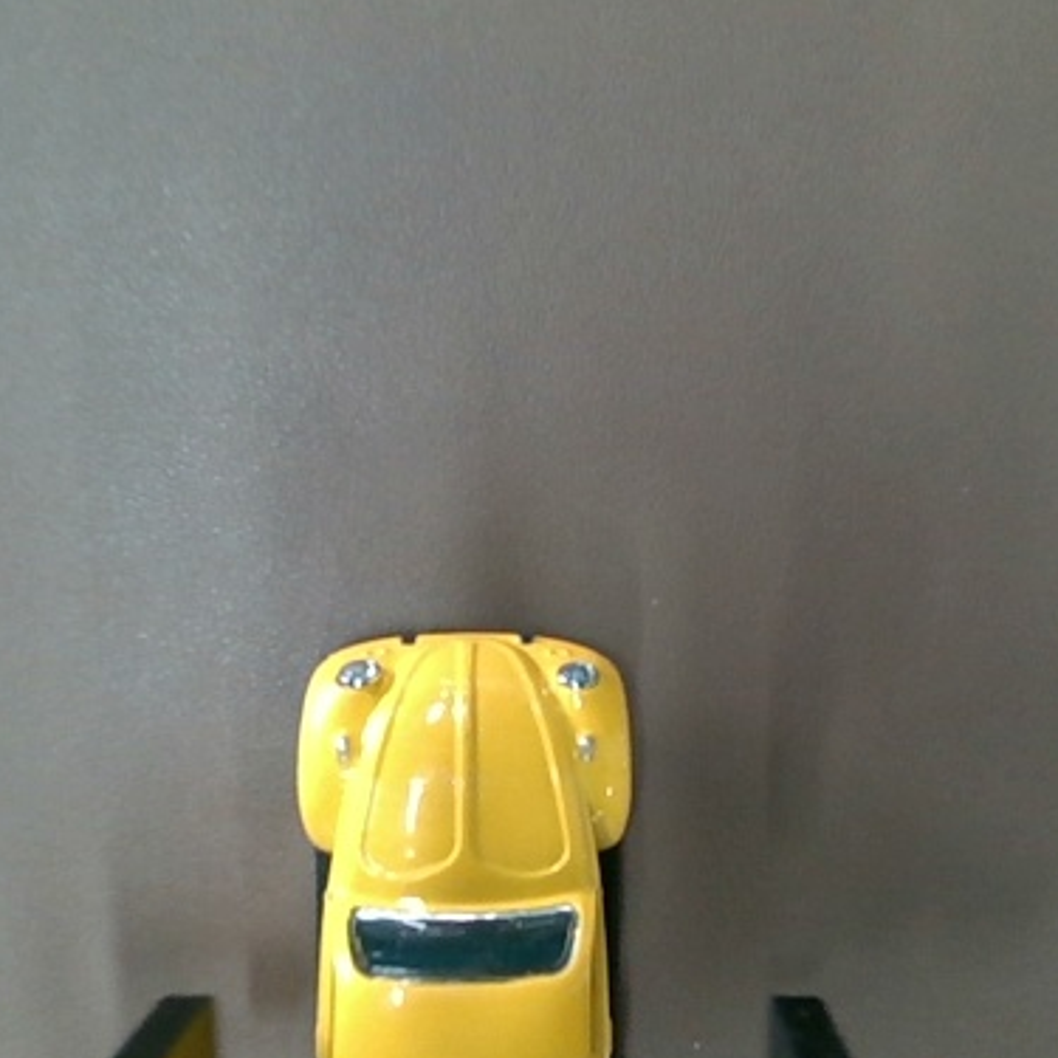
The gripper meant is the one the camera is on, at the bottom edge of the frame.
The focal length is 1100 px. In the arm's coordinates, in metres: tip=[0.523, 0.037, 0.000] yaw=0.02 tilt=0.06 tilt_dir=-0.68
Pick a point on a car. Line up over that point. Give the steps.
Car: pixel (469, 974)
Where the gripper would land: (493, 1029)
Offset right in the picture ≈ -0.002 m
Offset up in the picture ≈ 0.019 m
Picture right, in the arm's axes = (cos(yaw), sin(yaw)) = (cos(0.02), sin(0.02)) = (1.000, 0.020)
Picture up, in the arm's axes = (-sin(yaw), cos(yaw)) = (-0.020, 1.000)
Move = offset right × picture right + offset up × picture up = -0.002 × (1.000, 0.020) + 0.019 × (-0.020, 1.000) = (-0.002, 0.019) m
New position = tip + move = (0.523, 0.037) + (-0.002, 0.019) = (0.521, 0.056) m
Distance to move = √((-0.002)² + 0.019²) = 0.019 m
Lined up before the move (within 0.02 m)? 0.019 < 0.02, so yes
